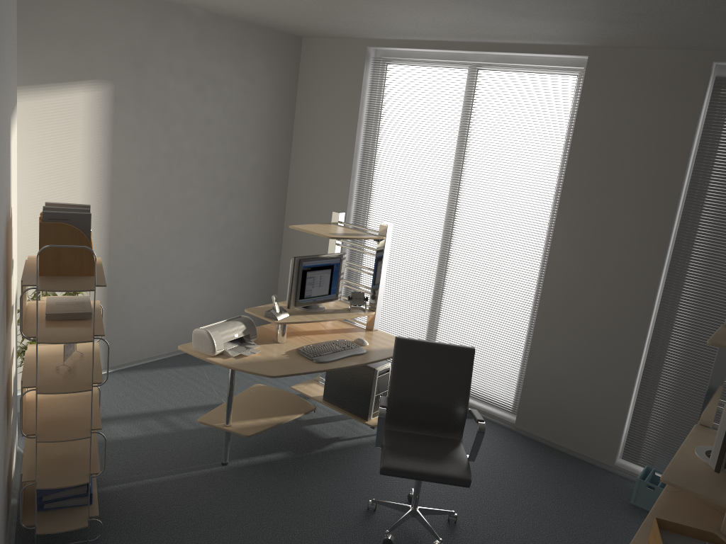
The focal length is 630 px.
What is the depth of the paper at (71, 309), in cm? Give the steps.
Endpoints: (45, 308), (91, 307)
Real span: about 24.1 cm
Apparent span = sqrt((91 - 45)^2 + (308 - 307)^2) = 46 px
Depth = focal length * real span / apparent span = 630 * 24.1 / 46 = 330.1 cm
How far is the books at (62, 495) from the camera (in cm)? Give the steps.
Endpoints: (36, 500), (88, 494)
Real span: about 28.7 cm
Apparent span = sqrt((88 - 36)^2 + (500 - 494)^2) = 52 px
Depth = focal length * real span / apparent span = 630 * 28.7 / 52 = 347.7 cm
